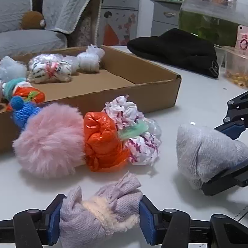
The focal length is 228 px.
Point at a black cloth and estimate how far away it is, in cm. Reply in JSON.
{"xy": [176, 49], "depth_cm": 52.3}
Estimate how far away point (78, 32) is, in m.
1.27
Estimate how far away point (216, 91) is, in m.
0.42
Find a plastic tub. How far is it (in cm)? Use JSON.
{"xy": [246, 68], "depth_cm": 45.0}
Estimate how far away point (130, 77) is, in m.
0.40
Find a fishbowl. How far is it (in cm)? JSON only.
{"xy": [220, 16], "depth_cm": 54.1}
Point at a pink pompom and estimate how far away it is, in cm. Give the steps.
Location: (49, 140)
Opposite edges: (48, 178), (49, 104)
Span in the image = √((49 - 48)² + (178 - 104)²) = 74 px
Real span ≈ 6.1 cm
Distance = focal length · real span / span in the image = 228 · 6.1 / 74 = 18.8 cm
